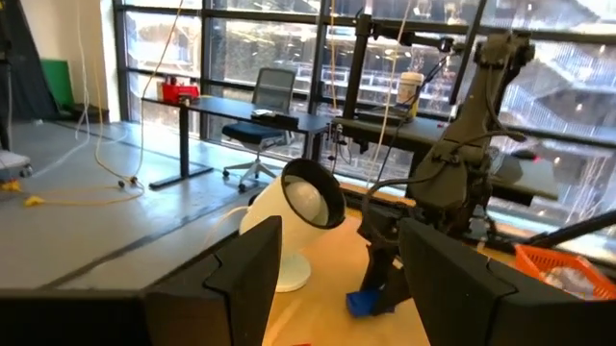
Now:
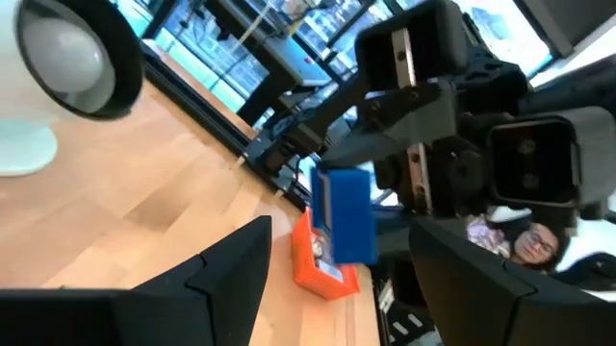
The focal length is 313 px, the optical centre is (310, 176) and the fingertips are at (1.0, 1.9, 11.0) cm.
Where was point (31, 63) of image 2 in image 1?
[295, 209]
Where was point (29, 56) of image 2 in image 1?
[293, 206]
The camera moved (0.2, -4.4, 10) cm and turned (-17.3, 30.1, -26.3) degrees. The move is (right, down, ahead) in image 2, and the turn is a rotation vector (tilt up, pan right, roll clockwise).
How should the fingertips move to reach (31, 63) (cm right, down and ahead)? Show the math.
Match in image 1: (295, 209)
Lens distortion: small
Without the rotation = (295, 209) rotated by (17.3, -30.1, 26.3) degrees = (119, 55)
Shift in x = 119 - 31 = 88 px
Pixels from centre = 119 - 310 = -191 px
Depth = (focal length * move right - pixels from centre * move ahead) / shift = (313 * 0.2 - (-191) * 10) / 88 = (62.6 - (-1910)) / 88 = 1972.6 / 88 = 22.4 cm
Right of the camera ~ -20.3 cm
Down from the camera ~ -8.2 cm
From the fingertips = (right, down, depth) - fingertips = (-20.3, -8.2, 22.4) - (1.0, 1.9, 11.0) = (-21.3, -10.1, 11.4) cm
Between the fingers? no
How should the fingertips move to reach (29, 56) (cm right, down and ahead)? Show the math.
Match in image 1: (293, 206)
Lens distortion: small
Without the rotation = (293, 206) rotated by (17.3, -30.1, 26.3) degrees = (117, 51)
Shift in x = 117 - 29 = 88 px
Pixels from centre = 117 - 310 = -193 px
Depth = (focal length * move right - pixels from centre * move ahead) / shift = (313 * 0.2 - (-193) * 10) / 88 = (62.6 - (-1930)) / 88 = 1992.6 / 88 = 22.6 cm
Right of the camera ~ -20.6 cm
Down from the camera ~ -8.8 cm
From the fingertips = (right, down, depth) - fingertips = (-20.6, -8.8, 22.6) - (1.0, 1.9, 11.0) = (-21.6, -10.7, 11.6) cm
Between the fingers? no
